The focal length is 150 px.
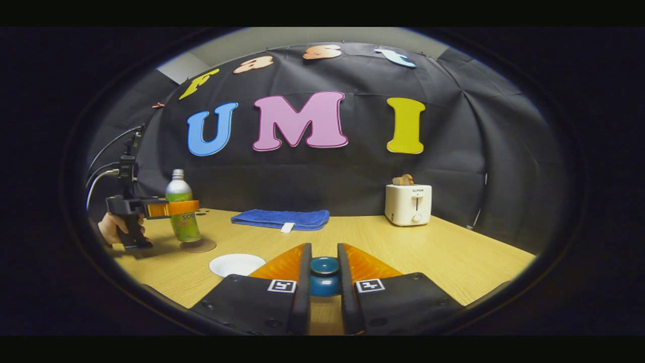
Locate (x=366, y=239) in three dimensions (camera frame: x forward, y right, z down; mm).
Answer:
(361, 109, 131)

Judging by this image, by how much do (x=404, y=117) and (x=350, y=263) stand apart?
2.096 ft

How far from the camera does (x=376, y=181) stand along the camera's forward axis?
1.856 ft

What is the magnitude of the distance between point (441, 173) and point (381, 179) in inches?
12.39

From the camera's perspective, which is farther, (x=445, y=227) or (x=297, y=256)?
(x=445, y=227)

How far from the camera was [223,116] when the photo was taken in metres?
0.481

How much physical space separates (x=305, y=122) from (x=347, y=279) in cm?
56.5

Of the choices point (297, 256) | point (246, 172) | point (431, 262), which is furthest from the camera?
point (246, 172)

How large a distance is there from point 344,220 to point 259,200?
361 mm

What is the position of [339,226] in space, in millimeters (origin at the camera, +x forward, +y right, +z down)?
(487, 54, 120)

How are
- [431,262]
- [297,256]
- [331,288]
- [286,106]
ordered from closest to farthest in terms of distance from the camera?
[331,288]
[297,256]
[431,262]
[286,106]

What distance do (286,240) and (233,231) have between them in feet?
0.599

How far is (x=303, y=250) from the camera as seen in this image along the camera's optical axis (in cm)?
12.6

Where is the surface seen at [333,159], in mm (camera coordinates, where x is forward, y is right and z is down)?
(549, 38, -142)

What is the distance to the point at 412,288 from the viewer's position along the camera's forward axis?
51mm

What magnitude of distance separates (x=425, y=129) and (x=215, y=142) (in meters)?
0.935

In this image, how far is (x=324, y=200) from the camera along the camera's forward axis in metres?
0.597

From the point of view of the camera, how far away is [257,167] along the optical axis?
0.564 m

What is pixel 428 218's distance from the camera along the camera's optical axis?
0.396 meters

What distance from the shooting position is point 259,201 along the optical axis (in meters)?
0.610

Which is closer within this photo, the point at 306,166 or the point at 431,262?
the point at 431,262

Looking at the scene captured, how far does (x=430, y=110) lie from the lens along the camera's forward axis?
1.442 feet

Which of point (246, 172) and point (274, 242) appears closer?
point (274, 242)
